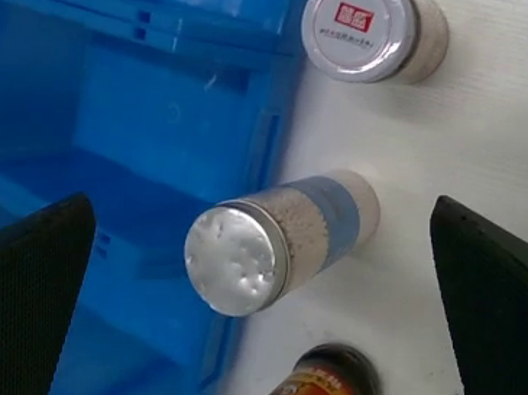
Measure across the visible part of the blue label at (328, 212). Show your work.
True size ≈ 5.2 cm
Endpoints: (313, 177), (345, 253)
Size in the image = √((345 - 313)² + (253 - 177)²) = 82 px
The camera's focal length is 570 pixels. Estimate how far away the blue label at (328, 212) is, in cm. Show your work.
Depth = focal length · true size / size in the image = 570 · 5.2 / 82 = 36.1 cm
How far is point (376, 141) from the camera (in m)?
0.404
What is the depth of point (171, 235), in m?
0.396
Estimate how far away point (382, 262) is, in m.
0.409
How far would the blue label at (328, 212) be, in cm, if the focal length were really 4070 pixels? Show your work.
Depth = focal length · true size / size in the image = 4070 · 5.2 / 82 = 258.1 cm
